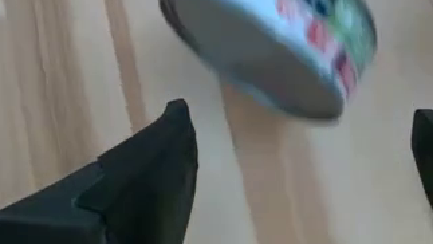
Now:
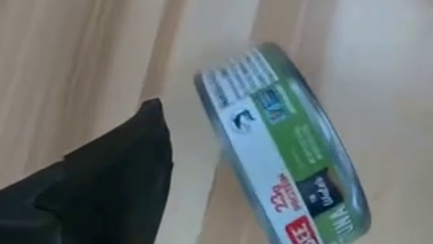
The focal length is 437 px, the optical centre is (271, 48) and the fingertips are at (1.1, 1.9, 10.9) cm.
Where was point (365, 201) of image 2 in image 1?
out of view
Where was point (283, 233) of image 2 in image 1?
[306, 46]
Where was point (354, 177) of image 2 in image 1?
out of view
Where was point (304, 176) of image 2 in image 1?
out of view
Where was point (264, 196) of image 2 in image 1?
[272, 17]
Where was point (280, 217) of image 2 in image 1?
[297, 30]
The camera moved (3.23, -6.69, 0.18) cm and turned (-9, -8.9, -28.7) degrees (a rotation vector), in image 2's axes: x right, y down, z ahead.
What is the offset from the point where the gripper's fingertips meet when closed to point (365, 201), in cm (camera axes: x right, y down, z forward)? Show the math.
Match in image 1: out of view, so can't triangulate
Estimated depth ~ 14.2 cm
Right of the camera = (x - centre x) * depth / focal length = (365 - 271) * 14.2 / 437 = 3.1 cm
Down from the camera = (y - centre y) * depth / focal length = (201 - 48) * 14.2 / 437 = 5.0 cm
Offset = (right, down, depth) - fingertips = (3.1, 5.0, 14.2) - (1.1, 1.9, 10.9) = (2.0, 3.1, 3.3) cm
Between the fingers? no
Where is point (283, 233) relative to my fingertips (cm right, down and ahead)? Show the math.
Match in image 1: (306, 46)
Lens distortion: small
Without the rotation = (306, 46) rotated by (9, 8.9, 28.7) degrees = (387, 14)
Parallax in y = 14 - 233 = -219 px
Pixels from centre = 14 - 48 = -34 px
Depth = (focal length * move down - pixels from centre * move ahead) / parallax = (437 * (-6.69) - (-34) * 0.18) / (-219) = (-2923.53 - (-6.12)) / (-219) = -2917.41 / (-219) = 13.3 cm
Right of the camera = (x - centre x) * depth / focal length = (283 - 271) * 13.3 / 437 = 0.4 cm
Down from the camera = (y - centre y) * depth / focal length = (233 - 48) * 13.3 / 437 = 5.6 cm
Offset = (right, down, depth) - fingertips = (0.4, 5.6, 13.3) - (1.1, 1.9, 10.9) = (-0.7, 3.7, 2.4) cm
Between the fingers? no
